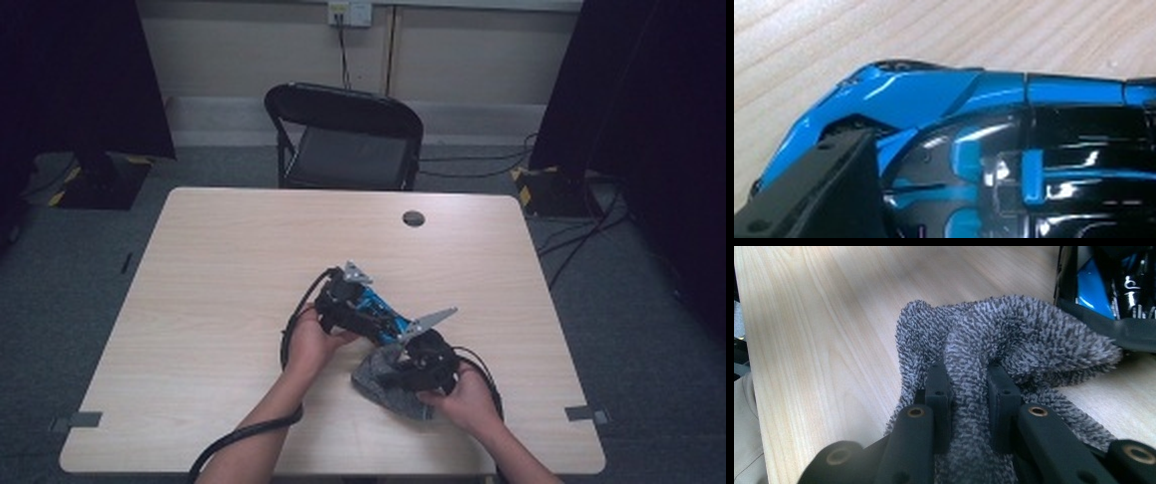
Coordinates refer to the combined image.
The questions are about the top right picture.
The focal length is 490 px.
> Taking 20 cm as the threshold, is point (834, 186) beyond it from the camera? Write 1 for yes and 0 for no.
0
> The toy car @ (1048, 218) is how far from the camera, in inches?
Around 3.6 in
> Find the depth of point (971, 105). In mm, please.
Around 116 mm
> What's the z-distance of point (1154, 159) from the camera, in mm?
Around 95 mm
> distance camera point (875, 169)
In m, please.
Around 0.091 m
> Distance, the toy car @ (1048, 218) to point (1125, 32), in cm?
Around 8.7 cm
